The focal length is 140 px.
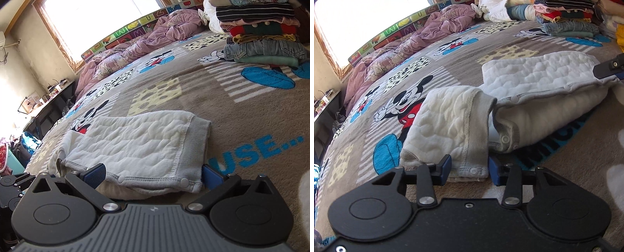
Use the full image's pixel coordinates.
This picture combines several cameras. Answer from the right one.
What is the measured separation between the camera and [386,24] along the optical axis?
1.127 m

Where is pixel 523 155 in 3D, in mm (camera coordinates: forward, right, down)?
(150, 59, 34)

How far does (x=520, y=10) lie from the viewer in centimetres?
64.6

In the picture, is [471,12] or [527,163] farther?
[471,12]

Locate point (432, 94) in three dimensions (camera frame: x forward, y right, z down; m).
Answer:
(0.211, -0.056, -0.046)

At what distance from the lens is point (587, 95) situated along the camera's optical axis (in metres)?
0.139

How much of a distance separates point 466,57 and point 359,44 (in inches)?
62.60

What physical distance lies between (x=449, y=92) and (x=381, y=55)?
1.422 metres

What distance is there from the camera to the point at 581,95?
14.0 cm

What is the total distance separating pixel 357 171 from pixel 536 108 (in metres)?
0.365

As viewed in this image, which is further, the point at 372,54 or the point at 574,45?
the point at 372,54

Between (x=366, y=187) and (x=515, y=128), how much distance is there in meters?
0.137

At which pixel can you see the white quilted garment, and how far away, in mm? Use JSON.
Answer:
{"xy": [453, 124], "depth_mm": 172}

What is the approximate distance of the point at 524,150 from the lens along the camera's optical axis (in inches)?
6.05

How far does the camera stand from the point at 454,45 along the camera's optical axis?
0.683m

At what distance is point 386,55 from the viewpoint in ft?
3.567

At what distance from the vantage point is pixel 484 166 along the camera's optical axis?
144 mm

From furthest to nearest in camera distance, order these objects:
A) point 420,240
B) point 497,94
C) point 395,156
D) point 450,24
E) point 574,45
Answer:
point 450,24 > point 574,45 > point 395,156 > point 497,94 > point 420,240
